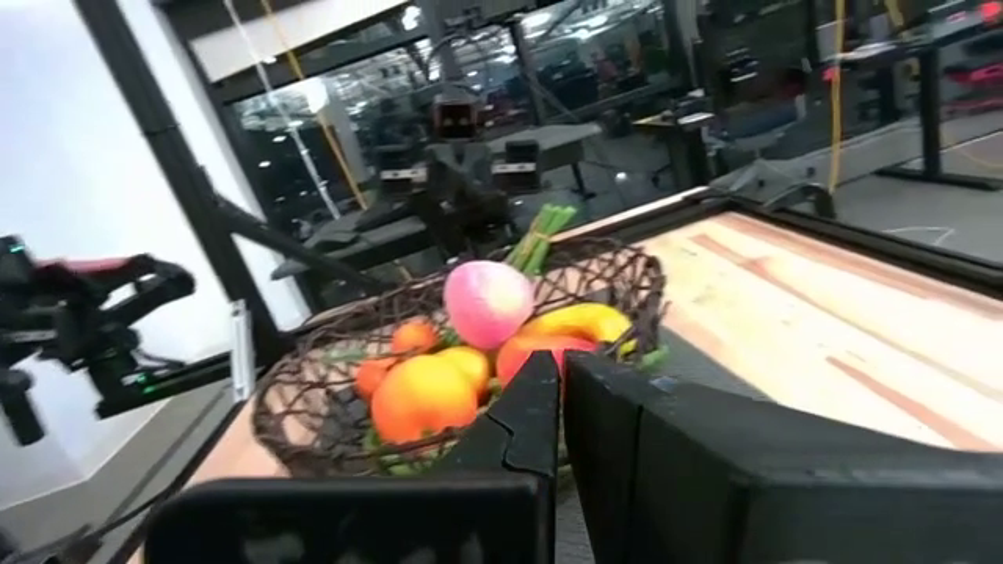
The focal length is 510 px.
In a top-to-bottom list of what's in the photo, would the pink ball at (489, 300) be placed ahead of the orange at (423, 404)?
yes
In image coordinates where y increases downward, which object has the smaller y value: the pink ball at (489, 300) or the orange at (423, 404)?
the pink ball
